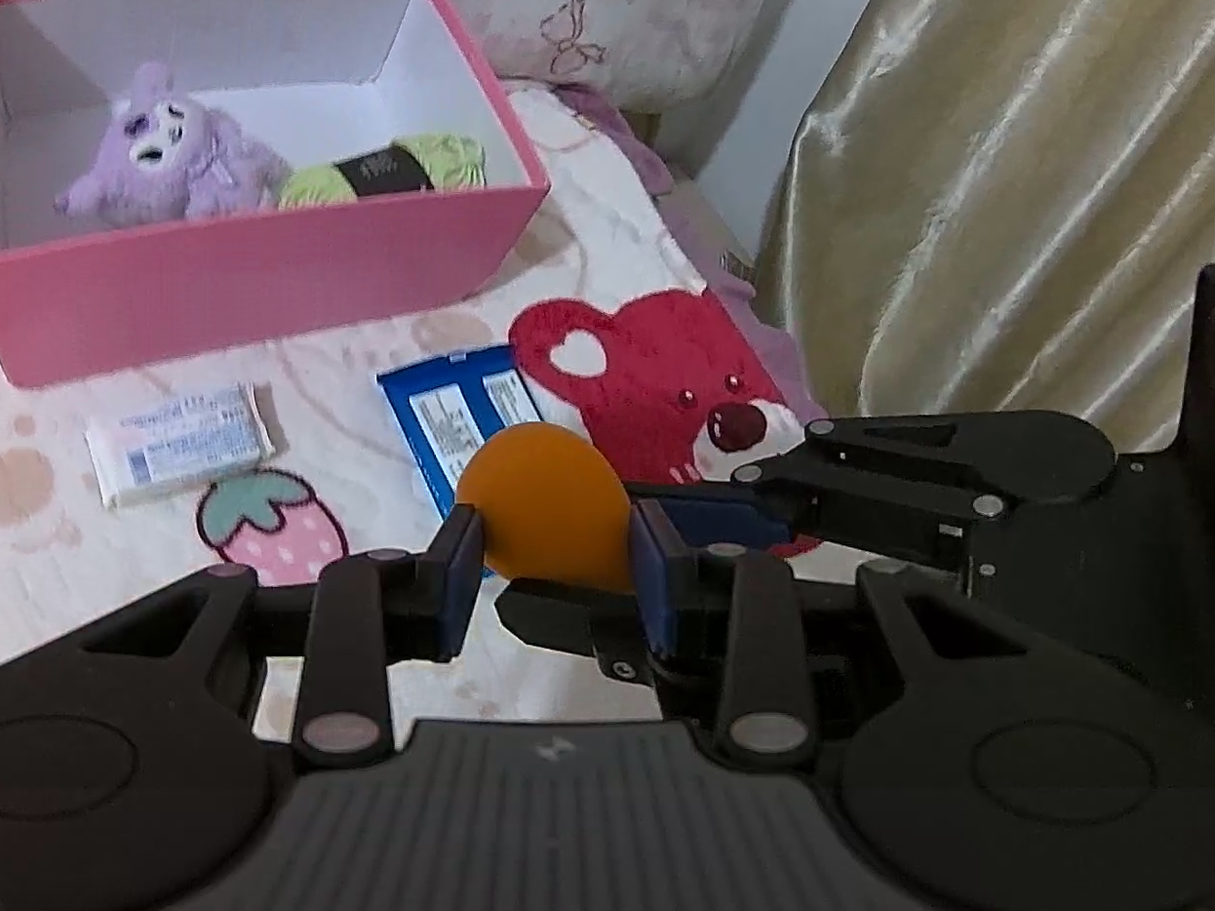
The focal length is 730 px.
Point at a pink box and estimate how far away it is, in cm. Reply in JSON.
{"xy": [324, 60], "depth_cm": 46.6}
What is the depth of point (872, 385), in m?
0.860
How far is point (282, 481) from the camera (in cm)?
34.1
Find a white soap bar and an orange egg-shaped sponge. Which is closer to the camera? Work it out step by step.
White soap bar: pixel (199, 439), depth ≈ 31.3 cm
Orange egg-shaped sponge: pixel (551, 500), depth ≈ 16.5 cm
Compare the depths: 16.5 < 31.3
Answer: orange egg-shaped sponge
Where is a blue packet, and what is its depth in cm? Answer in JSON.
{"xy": [453, 404], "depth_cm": 39.1}
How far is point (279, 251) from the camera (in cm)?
30.9
